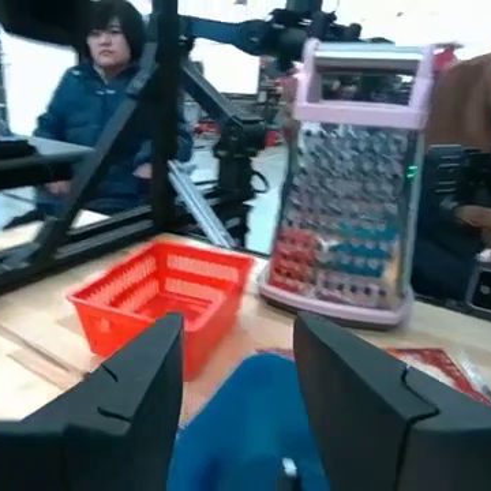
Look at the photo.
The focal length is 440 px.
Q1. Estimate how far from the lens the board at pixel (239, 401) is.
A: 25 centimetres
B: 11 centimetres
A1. A

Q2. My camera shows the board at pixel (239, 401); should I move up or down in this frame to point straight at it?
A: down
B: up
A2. A

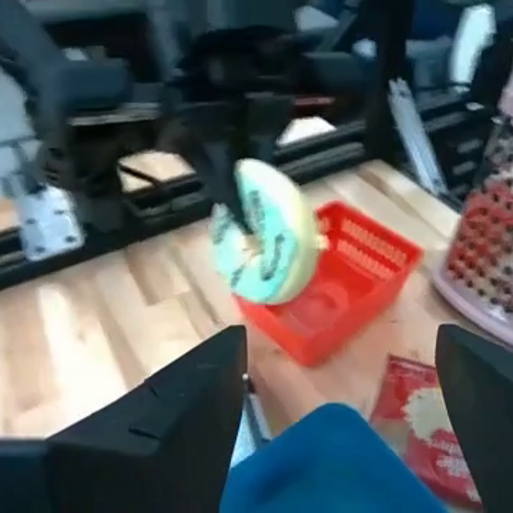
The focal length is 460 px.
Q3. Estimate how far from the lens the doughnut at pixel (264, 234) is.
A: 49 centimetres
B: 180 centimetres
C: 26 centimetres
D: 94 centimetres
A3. C

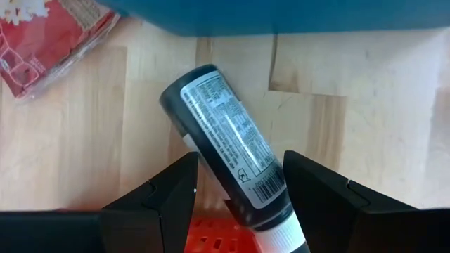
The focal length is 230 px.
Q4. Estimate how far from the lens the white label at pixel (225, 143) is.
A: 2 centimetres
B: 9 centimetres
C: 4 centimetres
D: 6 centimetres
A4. B

